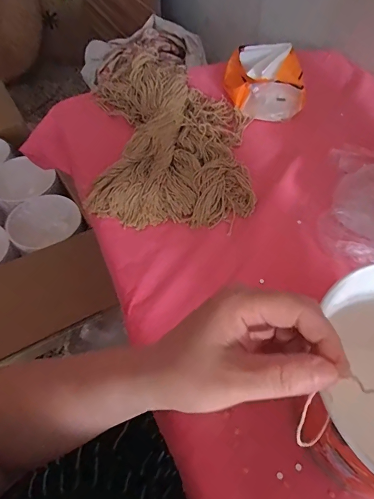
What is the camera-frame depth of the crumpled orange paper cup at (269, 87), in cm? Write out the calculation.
Edge pixels: (223, 83), (304, 83)
Physical span parallel to the image plane ~ 13.3 cm
Span in pixels = 304 - 223 = 81 px
Focal length ~ 360 px
Distance from the camera = focal length * physical span / span in pixels = 360 * 13.3 / 81 = 59.1 cm
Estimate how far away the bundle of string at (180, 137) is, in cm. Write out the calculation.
Edge pixels: (140, 45), (140, 229)
Physical span parallel to the image plane ~ 27.0 cm
Span in pixels = 229 - 45 = 184 px
Distance from the camera = focal length * physical span / span in pixels = 360 * 27.0 / 184 = 52.8 cm
